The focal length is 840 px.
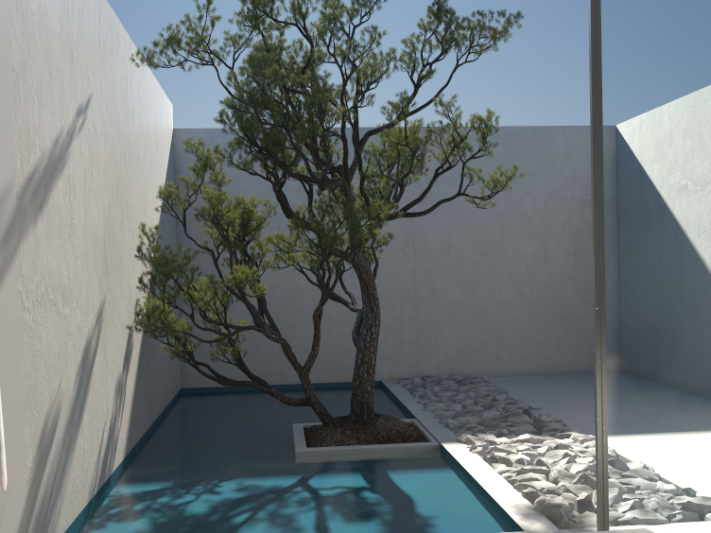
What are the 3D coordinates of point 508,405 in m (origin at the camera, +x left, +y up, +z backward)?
(-1.29, -1.18, -7.02)

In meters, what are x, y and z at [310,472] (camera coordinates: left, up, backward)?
(0.28, -1.30, -5.24)

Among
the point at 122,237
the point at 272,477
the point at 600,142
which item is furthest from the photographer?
the point at 122,237

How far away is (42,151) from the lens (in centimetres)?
382

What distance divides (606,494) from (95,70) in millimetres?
3728

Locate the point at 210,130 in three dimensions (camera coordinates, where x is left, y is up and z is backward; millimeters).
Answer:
(1537, 1435, -8928)

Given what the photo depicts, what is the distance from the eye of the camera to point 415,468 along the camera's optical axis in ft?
17.3

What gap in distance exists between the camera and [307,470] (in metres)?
5.29

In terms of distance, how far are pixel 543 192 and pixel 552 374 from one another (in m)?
2.02

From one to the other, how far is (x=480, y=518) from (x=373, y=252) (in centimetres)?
266

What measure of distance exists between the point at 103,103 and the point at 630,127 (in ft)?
10.9

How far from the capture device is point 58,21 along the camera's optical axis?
13.8 ft

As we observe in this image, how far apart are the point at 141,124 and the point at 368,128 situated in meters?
3.01

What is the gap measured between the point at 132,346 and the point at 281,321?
3077mm

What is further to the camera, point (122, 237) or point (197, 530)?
point (122, 237)

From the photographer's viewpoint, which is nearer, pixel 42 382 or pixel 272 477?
pixel 42 382

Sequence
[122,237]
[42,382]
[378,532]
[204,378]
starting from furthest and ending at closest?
1. [204,378]
2. [122,237]
3. [378,532]
4. [42,382]

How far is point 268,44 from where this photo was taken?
5.48 meters

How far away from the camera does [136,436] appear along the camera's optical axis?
6.05m

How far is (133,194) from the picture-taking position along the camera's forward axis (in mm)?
6272

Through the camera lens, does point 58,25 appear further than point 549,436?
No

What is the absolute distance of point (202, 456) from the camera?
575cm

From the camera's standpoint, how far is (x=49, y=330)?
3.84 m
